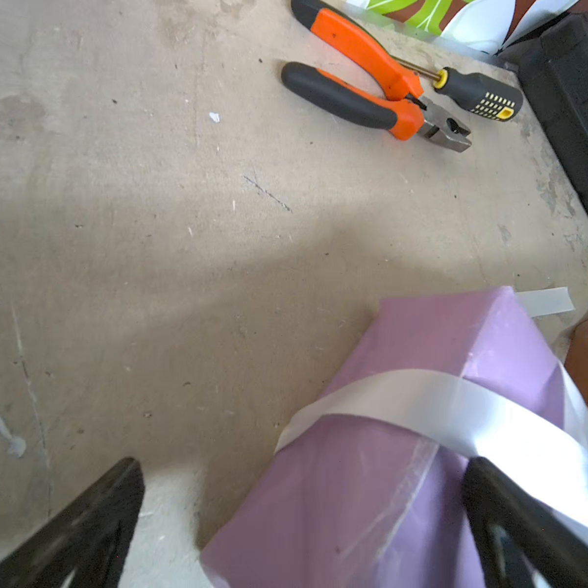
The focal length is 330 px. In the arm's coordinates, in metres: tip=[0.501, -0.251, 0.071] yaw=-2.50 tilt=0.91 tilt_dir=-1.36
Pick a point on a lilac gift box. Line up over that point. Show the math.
Lilac gift box: pixel (350, 515)
Going straight down, the gripper lands at: (247, 456)
Gap right in the image ≈ 0.008 m
Gap up in the image ≈ -0.008 m
Image right, in the arm's axes = (cos(yaw), sin(yaw)) = (cos(-2.50), sin(-2.50)) = (-0.801, -0.598)
Image up, in the arm's axes = (-sin(yaw), cos(yaw)) = (0.598, -0.801)
Move = gap right × image right + gap up × image up = 0.008 × (-0.801, -0.598) + (-0.008) × (0.598, -0.801) = (-0.011, 0.002) m
New position = tip + move = (0.501, -0.251) + (-0.011, 0.002) = (0.490, -0.249) m
Distance to move = √((-0.011)² + 0.002²) = 0.011 m
Already lined up (within 0.02 m)? 0.011 < 0.02, so yes
